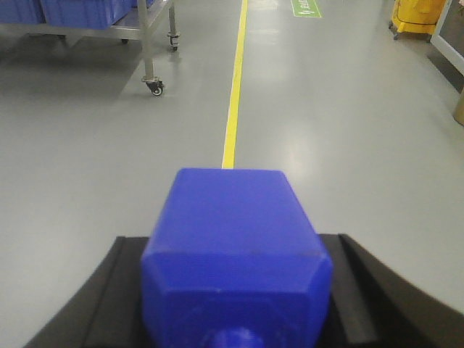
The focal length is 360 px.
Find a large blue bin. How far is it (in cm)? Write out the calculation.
Position in the image: (237, 264)
Opposite edges: (142, 258), (330, 258)
Size in the image = 330 - 142 = 188 px
Actual size ≈ 4.0 cm
Distance from the camera = focal length × actual size / size in the image = 360 × 4.0 / 188 = 7.7 cm
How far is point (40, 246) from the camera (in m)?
1.362
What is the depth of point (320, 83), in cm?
246.6
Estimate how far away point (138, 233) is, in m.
1.416
